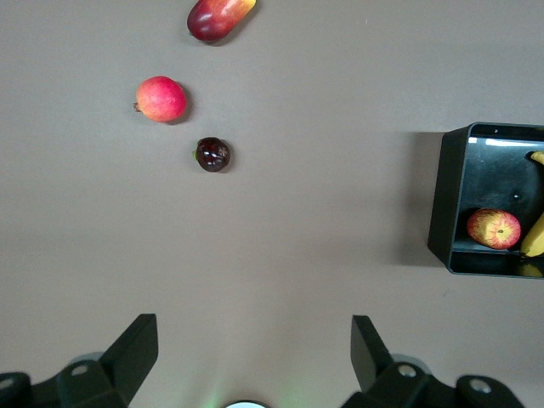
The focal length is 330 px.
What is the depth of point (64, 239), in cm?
64.9
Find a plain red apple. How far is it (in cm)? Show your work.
Pixel: (161, 99)
Opposite edges: (151, 120), (172, 79)
Span in pixels = sqrt((172 - 151)^2 + (120 - 79)^2) = 46 px
True span: about 7.7 cm
Distance from the camera = focal length * true span / span in pixels = 330 * 7.7 / 46 = 55.2 cm
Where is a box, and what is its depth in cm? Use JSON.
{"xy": [450, 195], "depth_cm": 53.9}
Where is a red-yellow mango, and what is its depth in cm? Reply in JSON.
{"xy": [220, 15], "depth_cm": 52.1}
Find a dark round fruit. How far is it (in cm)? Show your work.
Pixel: (212, 154)
Opposite edges: (197, 147), (229, 162)
Span in pixels = sqrt((229 - 197)^2 + (162 - 147)^2) = 35 px
True span: about 5.9 cm
Distance from the camera = focal length * true span / span in pixels = 330 * 5.9 / 35 = 55.6 cm
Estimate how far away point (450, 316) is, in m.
0.650
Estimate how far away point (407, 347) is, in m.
0.663
